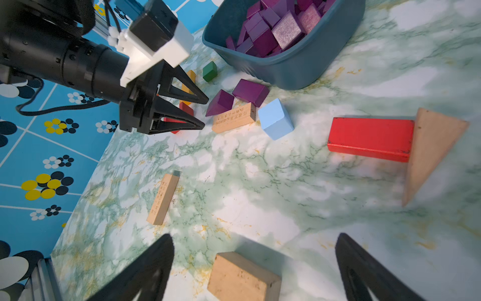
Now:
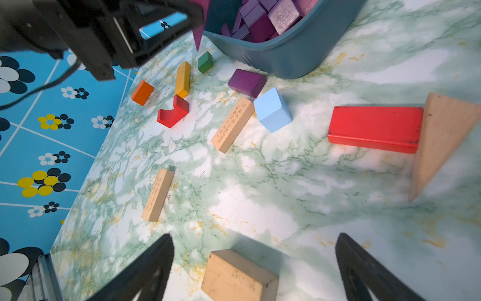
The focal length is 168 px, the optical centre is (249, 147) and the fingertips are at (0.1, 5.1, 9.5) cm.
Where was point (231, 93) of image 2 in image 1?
[235, 102]
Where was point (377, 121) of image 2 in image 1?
[372, 132]
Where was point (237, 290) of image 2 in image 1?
[243, 289]
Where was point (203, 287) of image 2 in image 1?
[209, 287]
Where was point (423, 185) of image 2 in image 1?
[414, 192]
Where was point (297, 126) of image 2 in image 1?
[299, 134]
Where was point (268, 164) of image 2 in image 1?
[271, 170]
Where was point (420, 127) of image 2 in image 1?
[412, 138]
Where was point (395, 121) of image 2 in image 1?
[389, 132]
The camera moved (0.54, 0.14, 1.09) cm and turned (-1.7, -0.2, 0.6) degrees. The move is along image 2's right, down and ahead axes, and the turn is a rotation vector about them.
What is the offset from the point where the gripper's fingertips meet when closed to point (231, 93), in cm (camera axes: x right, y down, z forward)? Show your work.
Match in image 1: (235, 102)
Lens distortion: small
With the camera's turn undone = (235, 102) rotated by (1.7, 0.2, -0.6) degrees = (235, 97)
Shift in x = 235 - 231 = 4 px, too small to triangulate
Depth by eye ≈ 27.0 cm
Right of the camera ≈ -3.0 cm
Down from the camera ≈ -8.0 cm
From the fingertips = (right, down, depth) - fingertips = (-3.0, -8.0, 27.0) - (0.1, 5.1, 9.5) = (-3.1, -13.1, 17.5) cm
Between the fingers? no
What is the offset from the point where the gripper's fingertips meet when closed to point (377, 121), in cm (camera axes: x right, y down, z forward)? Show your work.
Match in image 1: (372, 132)
Lens distortion: small
With the camera's turn undone = (372, 132) rotated by (1.7, 0.2, -0.6) degrees = (373, 126)
Shift in y = 126 - 121 = 5 px, too small to triangulate
Depth by eye ≈ 13.4 cm
Right of the camera ≈ 10.1 cm
Down from the camera ≈ -1.9 cm
From the fingertips = (right, down, depth) - fingertips = (10.1, -1.9, 13.4) - (0.1, 5.1, 9.5) = (10.0, -7.0, 3.9) cm
Between the fingers? no
